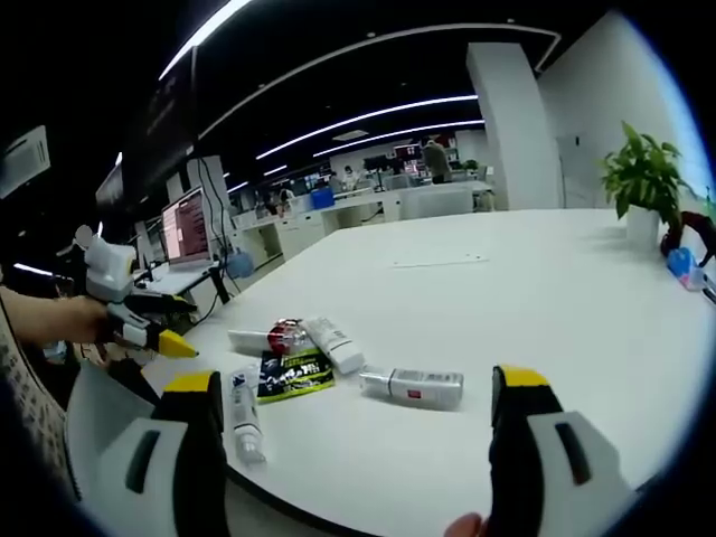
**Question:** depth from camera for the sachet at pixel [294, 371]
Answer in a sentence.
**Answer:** The image puts the sachet at pixel [294, 371] at a depth of 12.7 inches.

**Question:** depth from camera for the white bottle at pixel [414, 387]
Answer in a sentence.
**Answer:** The image puts the white bottle at pixel [414, 387] at a depth of 9.0 inches.

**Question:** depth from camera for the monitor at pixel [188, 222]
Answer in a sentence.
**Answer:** The image puts the monitor at pixel [188, 222] at a depth of 23.7 inches.

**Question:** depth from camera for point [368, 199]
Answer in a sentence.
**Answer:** The image puts point [368, 199] at a depth of 113.0 inches.

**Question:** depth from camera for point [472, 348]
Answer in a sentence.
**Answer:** The image puts point [472, 348] at a depth of 11.3 inches.

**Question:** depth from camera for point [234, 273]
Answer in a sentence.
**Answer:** The image puts point [234, 273] at a depth of 134.2 inches.

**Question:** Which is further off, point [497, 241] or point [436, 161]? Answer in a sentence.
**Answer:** Out of point [497, 241] and point [436, 161], the one further from the camera is point [436, 161].

